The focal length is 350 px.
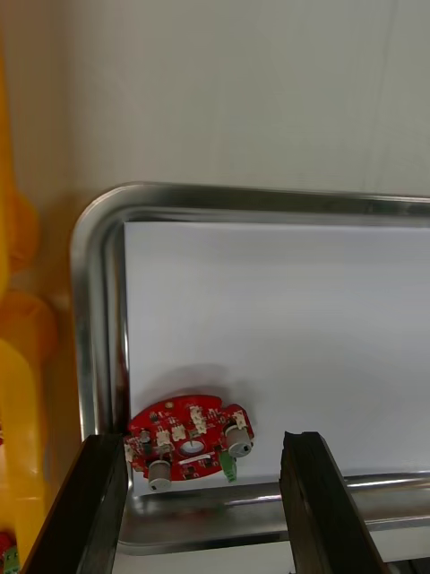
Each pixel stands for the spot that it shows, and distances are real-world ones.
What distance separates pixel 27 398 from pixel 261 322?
0.144 m

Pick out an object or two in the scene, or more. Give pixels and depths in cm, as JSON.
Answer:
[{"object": "tray", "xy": [90, 296], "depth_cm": 19.1}]

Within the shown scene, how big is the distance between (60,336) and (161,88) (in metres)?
0.157

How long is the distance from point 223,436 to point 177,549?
0.303 ft

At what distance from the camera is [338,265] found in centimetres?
23.3

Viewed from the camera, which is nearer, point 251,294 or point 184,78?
point 184,78

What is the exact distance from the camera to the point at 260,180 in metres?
0.211

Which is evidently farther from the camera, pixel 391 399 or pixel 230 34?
pixel 391 399

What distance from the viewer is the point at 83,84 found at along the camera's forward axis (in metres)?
0.183

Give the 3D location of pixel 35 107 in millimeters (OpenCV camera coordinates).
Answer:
(-90, -90, 183)

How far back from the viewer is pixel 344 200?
0.633 ft

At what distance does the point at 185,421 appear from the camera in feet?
0.771

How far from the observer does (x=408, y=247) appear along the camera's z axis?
0.238m

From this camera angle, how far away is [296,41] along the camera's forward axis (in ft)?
0.628

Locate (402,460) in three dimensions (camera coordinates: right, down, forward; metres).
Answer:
(0.168, 0.156, 0.298)

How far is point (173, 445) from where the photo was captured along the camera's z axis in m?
0.246

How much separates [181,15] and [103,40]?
0.042 metres

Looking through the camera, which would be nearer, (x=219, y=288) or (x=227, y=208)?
(x=227, y=208)
